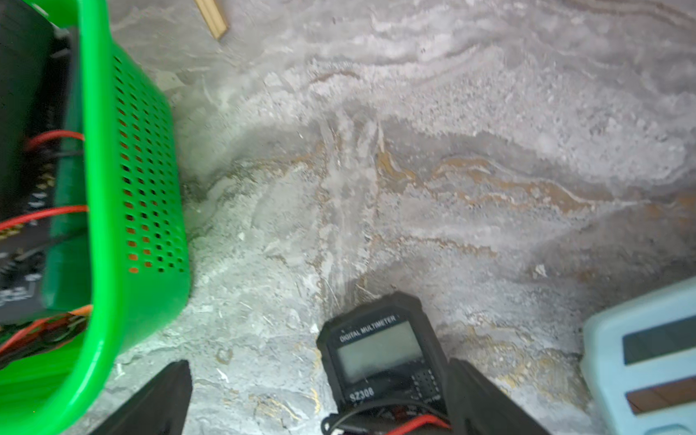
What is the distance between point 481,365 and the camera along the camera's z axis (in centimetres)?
17.4

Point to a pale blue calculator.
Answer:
(668,371)

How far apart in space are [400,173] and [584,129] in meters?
0.109

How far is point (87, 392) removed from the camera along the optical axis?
0.114 metres

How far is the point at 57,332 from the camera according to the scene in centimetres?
19.2

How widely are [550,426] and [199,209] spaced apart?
269 millimetres

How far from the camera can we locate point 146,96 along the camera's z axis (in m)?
0.193

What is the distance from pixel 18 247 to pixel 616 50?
1.168 feet

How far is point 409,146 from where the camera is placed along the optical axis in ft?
0.654

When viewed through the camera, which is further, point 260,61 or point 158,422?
point 260,61

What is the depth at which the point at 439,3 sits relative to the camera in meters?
0.209

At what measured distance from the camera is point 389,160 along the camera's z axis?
200mm

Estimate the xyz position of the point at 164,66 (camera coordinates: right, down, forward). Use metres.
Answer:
(-0.177, -0.135, 0.250)

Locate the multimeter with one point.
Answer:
(381,357)

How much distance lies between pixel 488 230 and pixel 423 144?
0.221 feet

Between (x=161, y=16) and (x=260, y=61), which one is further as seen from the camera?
(x=161, y=16)

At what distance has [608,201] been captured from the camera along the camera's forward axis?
176 millimetres

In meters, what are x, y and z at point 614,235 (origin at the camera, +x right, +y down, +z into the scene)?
(0.150, 0.010, 0.173)
